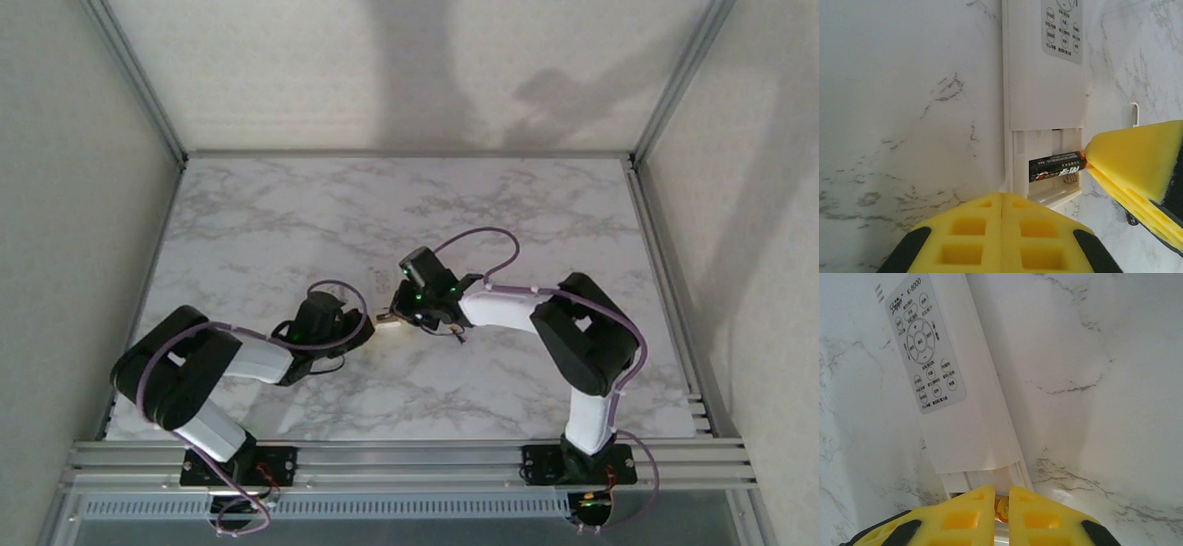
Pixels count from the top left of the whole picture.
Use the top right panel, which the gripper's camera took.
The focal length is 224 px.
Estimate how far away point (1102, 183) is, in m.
0.125
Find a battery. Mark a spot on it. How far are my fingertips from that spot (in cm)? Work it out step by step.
Where the fingertips would meet: pixel (1002, 204), depth: about 9.5 cm
Battery: pixel (1046, 165), depth: about 10.5 cm
Ahead = object depth - fingertip depth = 10.5 - 9.5 = 1.0 cm
Right of the fingertips: about 2.1 cm
Down from the fingertips: about -1.6 cm
Total distance = sqrt(ahead^2 + right^2 + down^2) = sqrt(1.0^2 + 2.1^2 + (-1.6)^2) = 2.8 cm
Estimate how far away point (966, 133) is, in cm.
8.8
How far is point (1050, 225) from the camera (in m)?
0.068
